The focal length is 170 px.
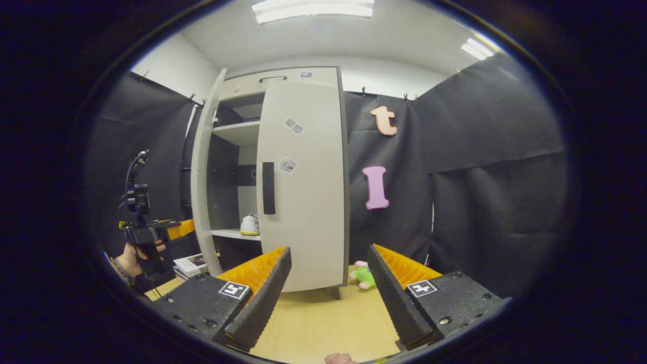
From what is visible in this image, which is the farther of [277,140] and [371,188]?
[371,188]

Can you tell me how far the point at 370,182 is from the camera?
1030 millimetres

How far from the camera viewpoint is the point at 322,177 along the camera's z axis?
1.552ft

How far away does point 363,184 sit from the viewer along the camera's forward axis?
1.03 meters

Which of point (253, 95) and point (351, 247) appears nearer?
point (253, 95)

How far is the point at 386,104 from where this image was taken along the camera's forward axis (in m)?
1.08

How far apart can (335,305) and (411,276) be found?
59.3cm

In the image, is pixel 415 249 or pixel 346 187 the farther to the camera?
pixel 415 249

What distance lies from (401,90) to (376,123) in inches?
23.17

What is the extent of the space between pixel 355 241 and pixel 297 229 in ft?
2.24

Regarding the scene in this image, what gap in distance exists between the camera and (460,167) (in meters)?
0.72

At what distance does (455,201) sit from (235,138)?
128.7 cm

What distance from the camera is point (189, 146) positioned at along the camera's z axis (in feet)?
2.75

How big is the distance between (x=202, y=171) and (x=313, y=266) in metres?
0.52

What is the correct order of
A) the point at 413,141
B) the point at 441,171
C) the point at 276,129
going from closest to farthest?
the point at 276,129 → the point at 441,171 → the point at 413,141

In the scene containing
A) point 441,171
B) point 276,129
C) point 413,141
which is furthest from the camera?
point 413,141

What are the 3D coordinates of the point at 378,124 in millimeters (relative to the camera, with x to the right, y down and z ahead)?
(395, -513, 1059)

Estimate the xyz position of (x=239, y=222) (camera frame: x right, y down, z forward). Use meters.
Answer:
(-0.433, 0.214, 0.732)

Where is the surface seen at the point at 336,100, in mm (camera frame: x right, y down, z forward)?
(42, -340, 494)

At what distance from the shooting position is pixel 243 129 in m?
0.53

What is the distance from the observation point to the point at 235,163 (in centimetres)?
72.4

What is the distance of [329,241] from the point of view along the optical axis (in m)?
0.47

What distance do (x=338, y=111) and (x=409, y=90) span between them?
1235mm
